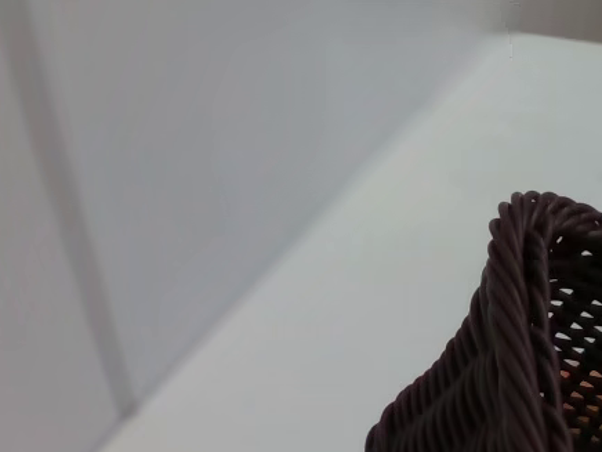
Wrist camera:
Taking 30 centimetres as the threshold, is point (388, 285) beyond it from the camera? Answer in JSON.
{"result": true}
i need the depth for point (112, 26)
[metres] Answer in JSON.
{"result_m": 0.414}
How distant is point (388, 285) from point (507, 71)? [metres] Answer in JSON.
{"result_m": 0.365}
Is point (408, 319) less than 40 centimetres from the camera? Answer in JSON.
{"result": false}
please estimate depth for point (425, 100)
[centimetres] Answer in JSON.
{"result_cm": 79.2}
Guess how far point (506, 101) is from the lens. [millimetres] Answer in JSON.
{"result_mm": 828}
